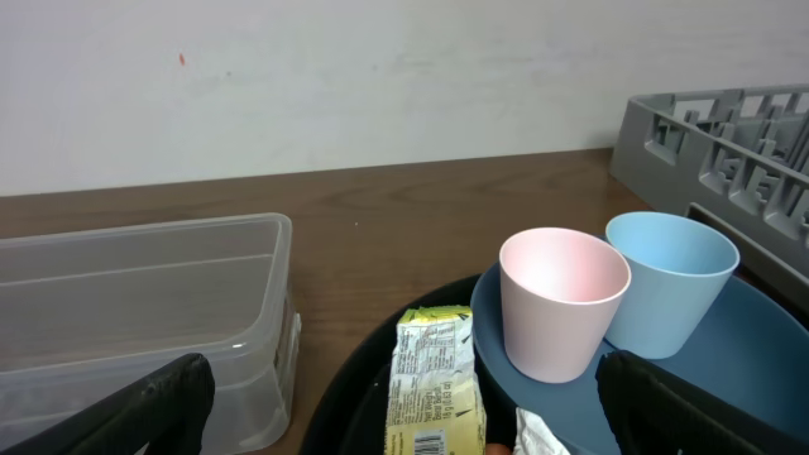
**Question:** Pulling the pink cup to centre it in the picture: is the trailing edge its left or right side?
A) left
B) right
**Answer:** B

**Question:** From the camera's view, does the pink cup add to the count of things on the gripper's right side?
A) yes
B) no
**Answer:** A

